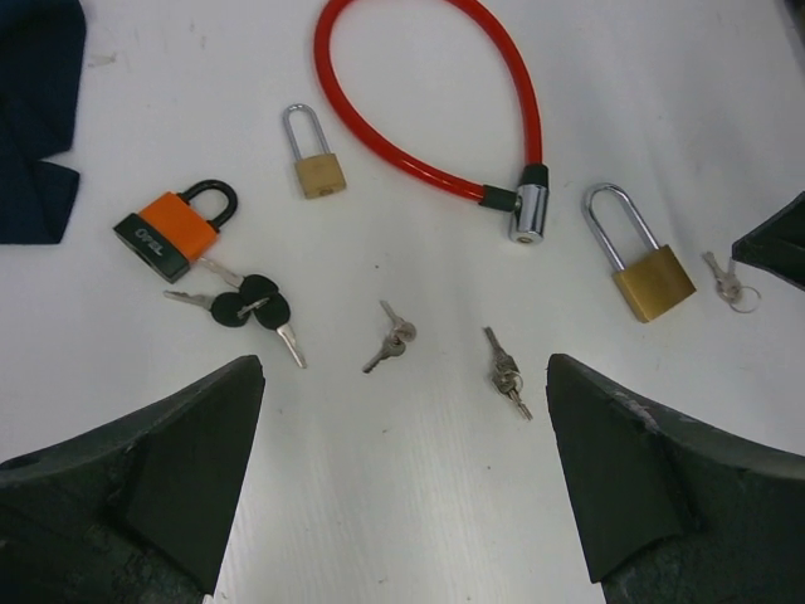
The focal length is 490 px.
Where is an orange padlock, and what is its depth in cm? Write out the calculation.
Location: (169, 233)
Edges: (161, 198), (209, 246)
Size in the image = √((209 - 161)² + (246 - 198)²) = 68 px
Actual size ≈ 4.1 cm
Depth = focal length × actual size / size in the image = 490 × 4.1 / 68 = 29.5 cm
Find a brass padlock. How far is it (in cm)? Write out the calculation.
Location: (655, 283)
Edges: (593, 186), (670, 309)
Size in the image = √((670 - 593)² + (309 - 186)²) = 145 px
Actual size ≈ 11.5 cm
Depth = focal length × actual size / size in the image = 490 × 11.5 / 145 = 38.9 cm
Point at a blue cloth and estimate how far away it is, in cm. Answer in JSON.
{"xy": [43, 32], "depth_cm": 31.5}
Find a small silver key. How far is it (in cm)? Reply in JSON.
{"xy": [393, 346], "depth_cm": 33.3}
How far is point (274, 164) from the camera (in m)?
0.344
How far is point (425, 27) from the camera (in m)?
0.400
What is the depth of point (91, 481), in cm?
6.9
